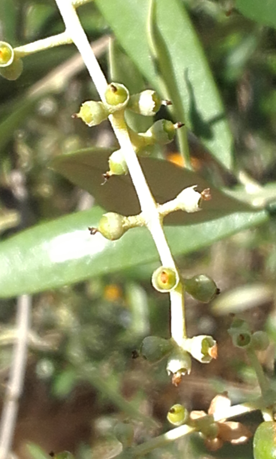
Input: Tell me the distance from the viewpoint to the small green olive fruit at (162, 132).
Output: 12.4 centimetres
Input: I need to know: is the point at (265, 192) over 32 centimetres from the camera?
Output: no
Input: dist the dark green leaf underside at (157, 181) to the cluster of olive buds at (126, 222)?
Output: 2.5 centimetres
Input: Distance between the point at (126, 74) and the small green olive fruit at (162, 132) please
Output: 3.2 centimetres
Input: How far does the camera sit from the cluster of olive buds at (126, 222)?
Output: 11.6 centimetres
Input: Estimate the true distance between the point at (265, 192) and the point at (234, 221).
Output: 0.8 centimetres
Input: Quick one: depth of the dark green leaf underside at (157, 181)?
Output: 13.9 centimetres
